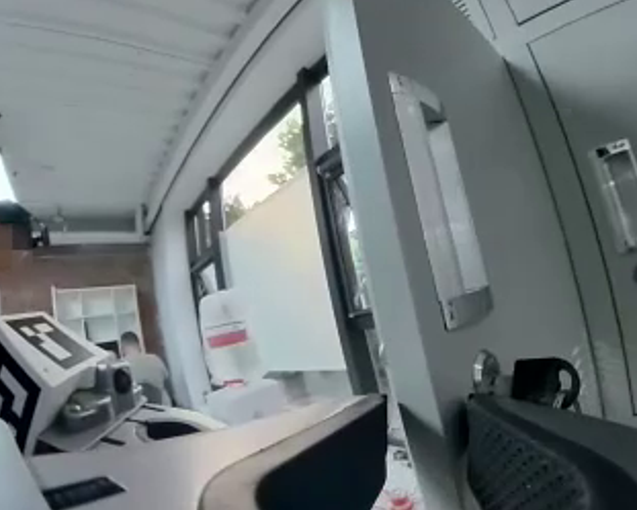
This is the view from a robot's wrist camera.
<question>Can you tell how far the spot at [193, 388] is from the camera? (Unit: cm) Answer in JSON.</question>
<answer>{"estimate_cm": 333.2}</answer>
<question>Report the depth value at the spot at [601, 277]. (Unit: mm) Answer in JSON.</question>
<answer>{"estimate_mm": 203}</answer>
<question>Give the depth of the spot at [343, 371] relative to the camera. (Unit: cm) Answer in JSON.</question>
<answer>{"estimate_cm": 187.6}</answer>
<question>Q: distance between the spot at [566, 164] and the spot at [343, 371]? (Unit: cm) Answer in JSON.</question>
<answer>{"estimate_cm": 183.9}</answer>
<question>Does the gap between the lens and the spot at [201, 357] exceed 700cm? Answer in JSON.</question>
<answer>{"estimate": false}</answer>
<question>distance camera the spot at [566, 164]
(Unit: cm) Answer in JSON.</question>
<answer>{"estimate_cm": 22.4}</answer>
